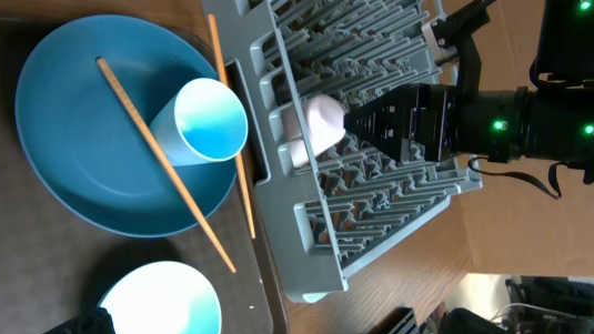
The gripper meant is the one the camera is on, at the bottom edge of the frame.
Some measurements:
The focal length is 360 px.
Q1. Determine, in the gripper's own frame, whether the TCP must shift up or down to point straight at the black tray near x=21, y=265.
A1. It's down.

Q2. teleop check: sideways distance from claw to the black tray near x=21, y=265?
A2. For the black tray: 208 millimetres left.

